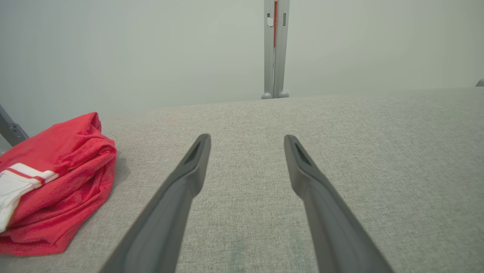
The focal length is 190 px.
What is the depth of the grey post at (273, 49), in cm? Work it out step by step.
Actual size ≈ 7.6 cm
Edges: (264, 49), (286, 49)
Apparent size = 286 - 264 = 22 px
Distance = focal length * actual size / apparent size = 190 * 7.6 / 22 = 65.6 cm
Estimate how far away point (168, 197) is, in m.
0.065
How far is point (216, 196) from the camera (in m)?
0.188
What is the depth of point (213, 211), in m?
0.176
